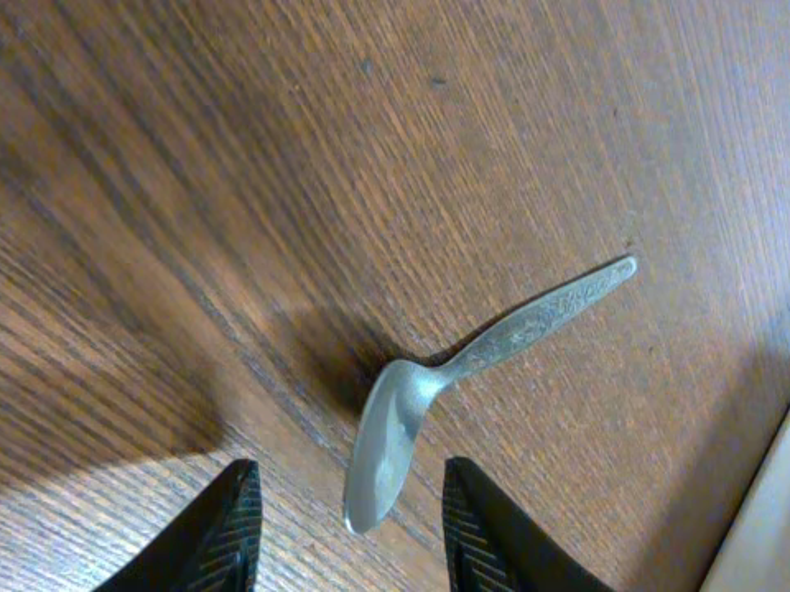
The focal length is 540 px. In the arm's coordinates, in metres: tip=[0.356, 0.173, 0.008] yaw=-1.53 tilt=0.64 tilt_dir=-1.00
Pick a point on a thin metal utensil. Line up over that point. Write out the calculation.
Thin metal utensil: at (410, 383)
Going straight down, the gripper lands at: (295, 441)
Offset right in the image ≈ 0.030 m
Offset up in the image ≈ 0.008 m
Image right, in the arm's axes = (cos(yaw), sin(yaw)) = (cos(-1.53), sin(-1.53)) = (0.041, -0.999)
Image up, in the arm's axes = (-sin(yaw), cos(yaw)) = (0.999, 0.041)
Move = offset right * image right + offset up * image up = 0.030 * (0.041, -0.999) + 0.008 * (0.999, 0.041) = (0.009, -0.030) m
New position = tip + move = (0.356, 0.173) + (0.009, -0.030) = (0.365, 0.143) m
Distance to move = sqrt(0.009^2 + (-0.030)^2) = 0.031 m
Lined up to begin with (within 0.02 m)? 0.031 >= 0.02, so no
